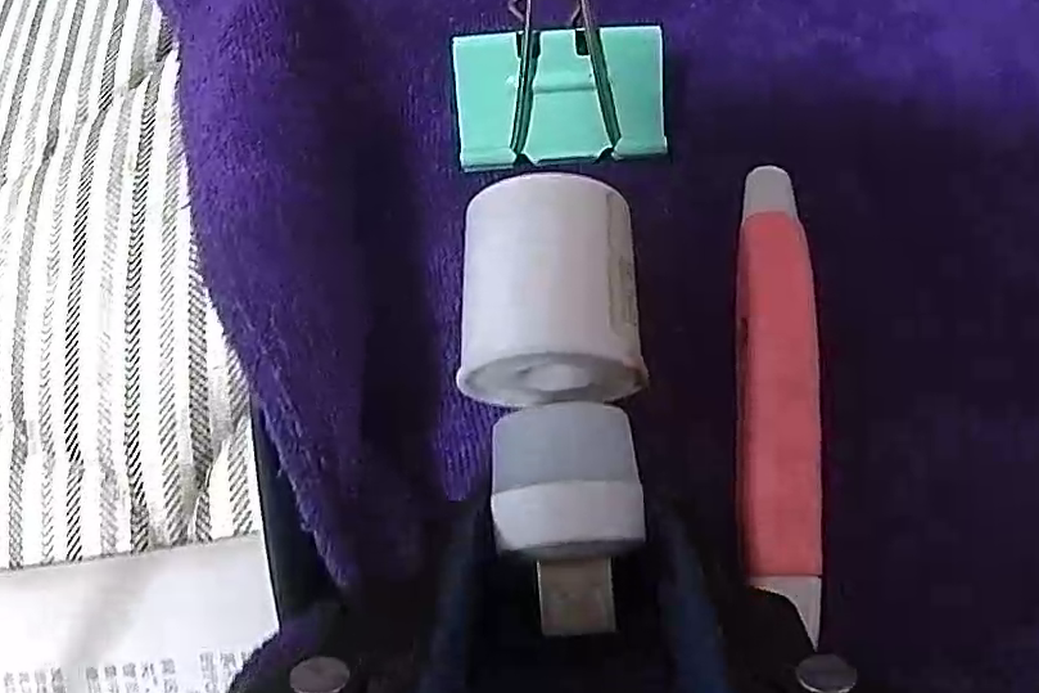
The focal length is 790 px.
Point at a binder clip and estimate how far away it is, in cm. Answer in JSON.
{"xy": [570, 91], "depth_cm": 14.9}
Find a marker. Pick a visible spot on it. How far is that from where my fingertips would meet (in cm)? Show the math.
Where the fingertips would meet: pixel (568, 531), depth ≈ 13.1 cm
Marker: pixel (777, 295), depth ≈ 12.9 cm
Forward = object depth - fingertip depth = 12.9 - 13.1 = -0.2 cm
Right of the fingertips ≈ 3.5 cm
Down from the fingertips ≈ -4.0 cm
Distance = √(forward² + right² + down²) = √((-0.2)² + 3.5² + (-4.0)²) = 5.3 cm
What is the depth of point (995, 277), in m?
0.149
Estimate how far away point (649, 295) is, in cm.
14.6
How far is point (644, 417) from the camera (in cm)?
13.7
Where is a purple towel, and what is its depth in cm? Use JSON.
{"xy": [1028, 253], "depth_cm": 15.1}
